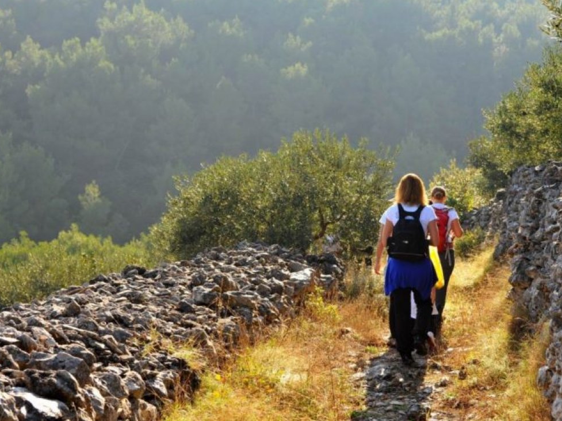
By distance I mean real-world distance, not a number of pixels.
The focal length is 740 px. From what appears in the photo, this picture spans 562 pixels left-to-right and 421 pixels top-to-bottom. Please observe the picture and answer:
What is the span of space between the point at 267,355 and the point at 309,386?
3.29 ft

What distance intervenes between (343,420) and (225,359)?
1.74m

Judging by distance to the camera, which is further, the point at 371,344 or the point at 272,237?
the point at 272,237

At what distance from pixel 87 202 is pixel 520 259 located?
66.1 m

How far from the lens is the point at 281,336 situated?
8.98 m

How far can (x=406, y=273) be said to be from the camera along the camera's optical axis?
7772mm

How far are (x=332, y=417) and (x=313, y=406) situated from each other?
12.2 inches

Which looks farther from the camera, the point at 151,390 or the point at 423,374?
the point at 423,374

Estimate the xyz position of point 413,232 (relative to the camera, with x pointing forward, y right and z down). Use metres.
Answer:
(7.67, 1.37, 0.23)

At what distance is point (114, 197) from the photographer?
257ft

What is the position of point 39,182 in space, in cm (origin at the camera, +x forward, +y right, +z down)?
(7289, -2399, -274)

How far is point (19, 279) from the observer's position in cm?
3223

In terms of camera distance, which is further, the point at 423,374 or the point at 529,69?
the point at 529,69

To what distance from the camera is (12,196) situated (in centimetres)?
6843

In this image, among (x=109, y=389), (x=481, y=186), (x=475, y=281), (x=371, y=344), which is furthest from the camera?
(x=481, y=186)

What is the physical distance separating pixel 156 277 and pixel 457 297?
553 centimetres

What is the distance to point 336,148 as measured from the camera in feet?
69.0

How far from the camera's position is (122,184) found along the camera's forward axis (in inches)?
3135

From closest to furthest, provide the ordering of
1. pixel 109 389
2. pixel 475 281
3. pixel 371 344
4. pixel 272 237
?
1. pixel 109 389
2. pixel 371 344
3. pixel 475 281
4. pixel 272 237

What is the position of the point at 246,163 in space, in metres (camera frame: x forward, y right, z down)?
(22.75, -1.06, -1.44)

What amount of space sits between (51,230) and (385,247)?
2579 inches

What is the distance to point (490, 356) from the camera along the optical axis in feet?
26.1

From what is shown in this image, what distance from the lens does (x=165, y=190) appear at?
76605 mm
